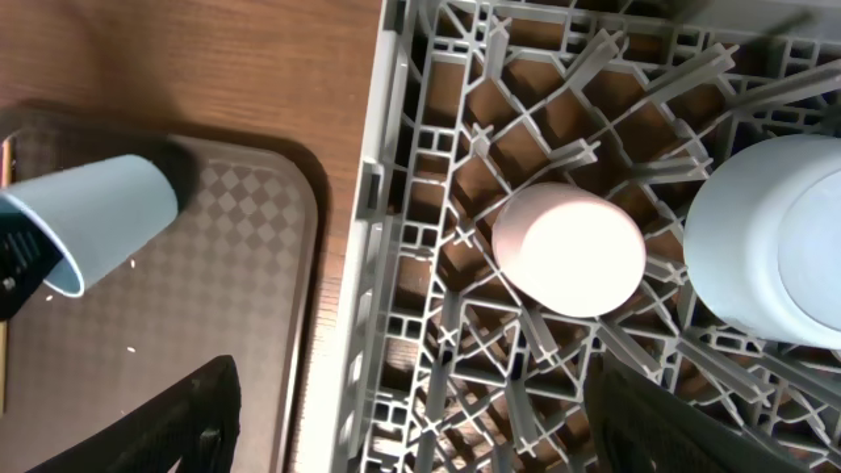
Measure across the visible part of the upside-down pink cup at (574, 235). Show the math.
True span ≈ 5.7 cm
Edge pixels: (542, 304), (594, 195)
Span in the image = sqrt((594 - 542)^2 + (304 - 195)^2) = 121 px
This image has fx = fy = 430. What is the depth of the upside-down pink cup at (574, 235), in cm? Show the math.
Depth = focal length * true span / span in the image = 430 * 5.7 / 121 = 20.3 cm
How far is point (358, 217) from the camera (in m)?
0.220
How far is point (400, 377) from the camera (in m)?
0.324
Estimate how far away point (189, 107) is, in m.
0.331
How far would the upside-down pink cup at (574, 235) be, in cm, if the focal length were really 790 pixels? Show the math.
Depth = focal length * true span / span in the image = 790 * 5.7 / 121 = 37.2 cm
